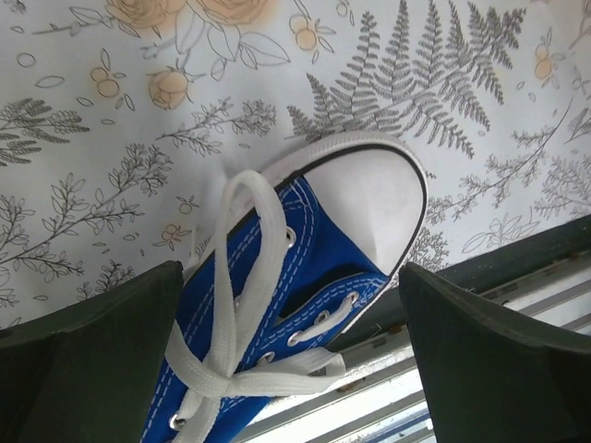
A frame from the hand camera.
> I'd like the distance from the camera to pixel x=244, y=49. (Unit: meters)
0.173 metres
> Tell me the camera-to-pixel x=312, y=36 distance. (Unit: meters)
0.180 metres
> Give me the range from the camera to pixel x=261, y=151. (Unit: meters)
0.185 metres
